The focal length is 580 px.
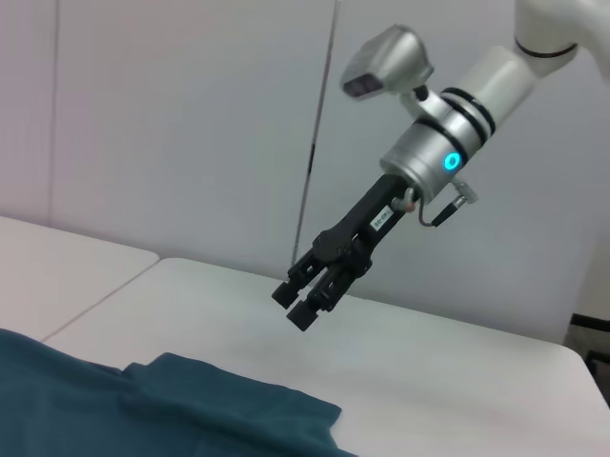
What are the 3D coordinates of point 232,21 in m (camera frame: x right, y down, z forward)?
(-0.085, -0.270, 0.748)

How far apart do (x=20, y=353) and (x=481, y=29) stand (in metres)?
0.608

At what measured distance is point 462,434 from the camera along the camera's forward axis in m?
0.538

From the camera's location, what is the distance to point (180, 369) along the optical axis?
0.555 meters

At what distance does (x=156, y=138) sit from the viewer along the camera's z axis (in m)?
0.813

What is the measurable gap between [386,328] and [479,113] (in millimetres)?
331

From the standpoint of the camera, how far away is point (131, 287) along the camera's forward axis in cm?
72.6

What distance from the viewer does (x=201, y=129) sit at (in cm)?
79.6

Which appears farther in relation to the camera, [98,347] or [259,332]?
[259,332]

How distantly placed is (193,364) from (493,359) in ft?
1.170

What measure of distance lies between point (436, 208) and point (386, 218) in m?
0.299

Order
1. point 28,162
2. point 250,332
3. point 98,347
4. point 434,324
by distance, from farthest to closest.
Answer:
1. point 28,162
2. point 434,324
3. point 250,332
4. point 98,347

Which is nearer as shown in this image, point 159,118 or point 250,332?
point 250,332

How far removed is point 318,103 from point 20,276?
425 millimetres

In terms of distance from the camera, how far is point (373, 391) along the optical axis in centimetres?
58.2

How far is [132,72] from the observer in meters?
0.794

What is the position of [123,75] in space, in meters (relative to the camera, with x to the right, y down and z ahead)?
(-0.239, -0.214, 0.798)

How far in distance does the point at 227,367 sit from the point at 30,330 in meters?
0.202

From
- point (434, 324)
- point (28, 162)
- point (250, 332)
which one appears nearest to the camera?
point (250, 332)

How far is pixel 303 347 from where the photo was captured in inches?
25.54

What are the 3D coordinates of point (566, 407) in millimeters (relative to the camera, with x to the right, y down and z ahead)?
(280, 183, 613)

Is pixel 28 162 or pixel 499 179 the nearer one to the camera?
pixel 499 179

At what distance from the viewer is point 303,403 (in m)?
0.534
